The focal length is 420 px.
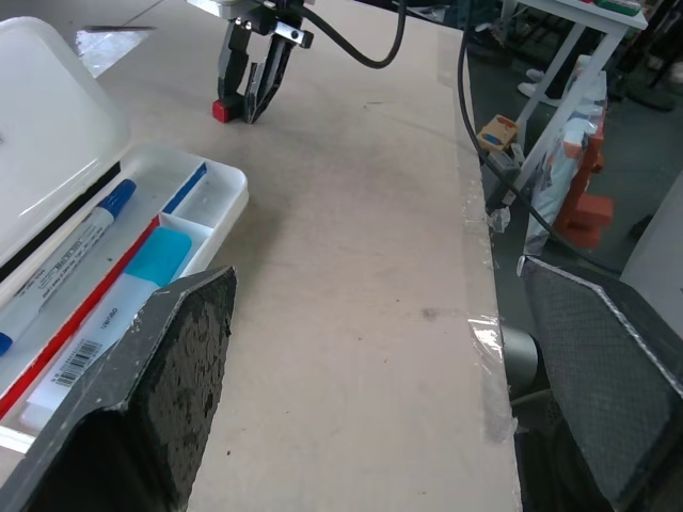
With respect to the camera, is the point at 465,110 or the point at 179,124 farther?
the point at 465,110

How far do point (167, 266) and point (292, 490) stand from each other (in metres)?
0.13

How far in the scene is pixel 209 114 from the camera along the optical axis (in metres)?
0.35

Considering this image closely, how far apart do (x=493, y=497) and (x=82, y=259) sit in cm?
23.5

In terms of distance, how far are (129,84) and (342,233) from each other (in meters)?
0.23

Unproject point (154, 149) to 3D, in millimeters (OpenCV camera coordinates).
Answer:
(-131, -75, 291)

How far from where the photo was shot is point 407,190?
0.34 m

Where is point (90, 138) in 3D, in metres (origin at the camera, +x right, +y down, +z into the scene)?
(-0.151, -0.072, 0.251)

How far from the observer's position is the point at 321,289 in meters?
0.25

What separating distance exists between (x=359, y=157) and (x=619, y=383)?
0.31 metres

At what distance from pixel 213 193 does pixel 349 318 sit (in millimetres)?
127

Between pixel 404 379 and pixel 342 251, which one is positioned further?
pixel 342 251

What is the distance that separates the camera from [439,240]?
307mm

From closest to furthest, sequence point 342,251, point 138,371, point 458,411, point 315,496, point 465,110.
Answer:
point 138,371 < point 315,496 < point 458,411 < point 342,251 < point 465,110

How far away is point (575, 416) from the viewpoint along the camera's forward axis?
7.9cm

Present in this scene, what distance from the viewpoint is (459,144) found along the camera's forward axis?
1.335 ft

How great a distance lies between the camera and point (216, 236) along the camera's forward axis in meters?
0.25

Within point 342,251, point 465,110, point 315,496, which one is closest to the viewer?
point 315,496

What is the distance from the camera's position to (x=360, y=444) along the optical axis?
7.63 inches

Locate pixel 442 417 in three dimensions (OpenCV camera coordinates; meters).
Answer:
(0.050, 0.080, 0.212)

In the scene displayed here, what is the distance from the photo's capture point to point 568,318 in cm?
8.1

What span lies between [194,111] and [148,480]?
34.0 centimetres

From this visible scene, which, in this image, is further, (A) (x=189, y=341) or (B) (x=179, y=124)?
(B) (x=179, y=124)
